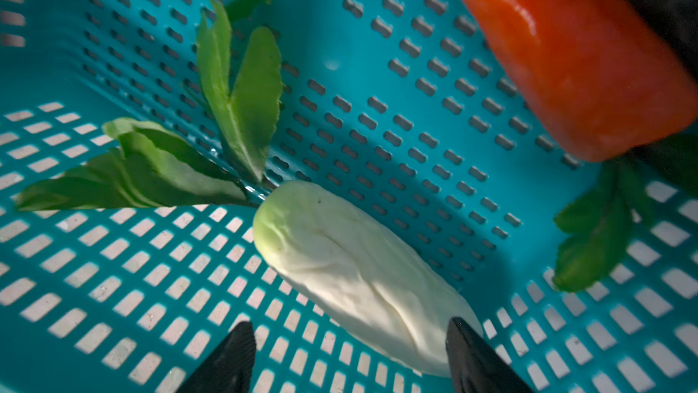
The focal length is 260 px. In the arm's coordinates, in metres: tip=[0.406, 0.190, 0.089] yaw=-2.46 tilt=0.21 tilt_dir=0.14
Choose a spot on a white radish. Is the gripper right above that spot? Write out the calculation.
White radish: pixel (350, 262)
Spot straight below the gripper: (351, 293)
Error right in the image ≈ -0.002 m
Error up in the image ≈ 0.010 m
Image right, in the arm's axes = (cos(yaw), sin(yaw)) = (cos(-2.46), sin(-2.46)) = (-0.777, -0.630)
Image up, in the arm's axes = (-sin(yaw), cos(yaw)) = (0.630, -0.777)
Move = error right × image right + error up × image up = -0.002 × (-0.777, -0.630) + 0.010 × (0.630, -0.777) = (0.008, -0.007) m
New position = tip + move = (0.406, 0.190) + (0.008, -0.007) = (0.414, 0.183) m
Length of the move = √(0.008² + (-0.007)²) = 0.011 m
Lined up (within 0.02 m)? 0.011 < 0.02, so yes
